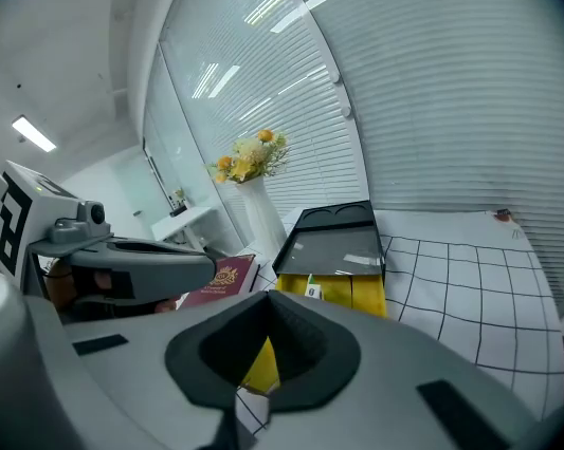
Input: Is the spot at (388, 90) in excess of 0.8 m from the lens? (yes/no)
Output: no
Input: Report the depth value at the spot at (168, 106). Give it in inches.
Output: around 39.3 in
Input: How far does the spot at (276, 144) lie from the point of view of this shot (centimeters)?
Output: around 34.5 cm
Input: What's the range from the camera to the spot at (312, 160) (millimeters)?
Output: around 593 mm
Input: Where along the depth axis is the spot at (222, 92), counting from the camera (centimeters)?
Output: around 63.4 cm
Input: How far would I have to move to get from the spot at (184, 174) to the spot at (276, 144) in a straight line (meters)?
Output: around 1.630 m
